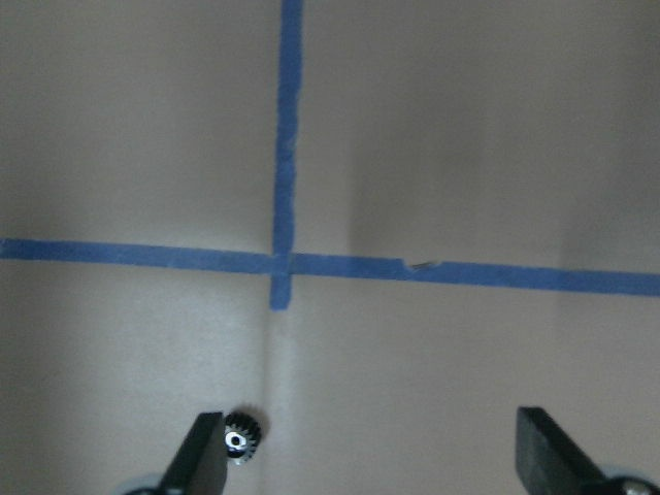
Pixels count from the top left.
### Relative to the hand, does the gear fall on the left or right?
Relative to the gripper, the gear is on the left.

### How far in front of the tool tip does the gear sit along the gripper's axis, ignoring sideways offset? Give it in millimetres.
The fingertips would draw level with the gear after a forward move of 68mm.

### Is the gear higher or lower than the gripper's aim point in the wrist camera, and by what distance? Give it in millimetres.
In the gripper frame, the vertical correction needed to align with the gear is 38mm down.

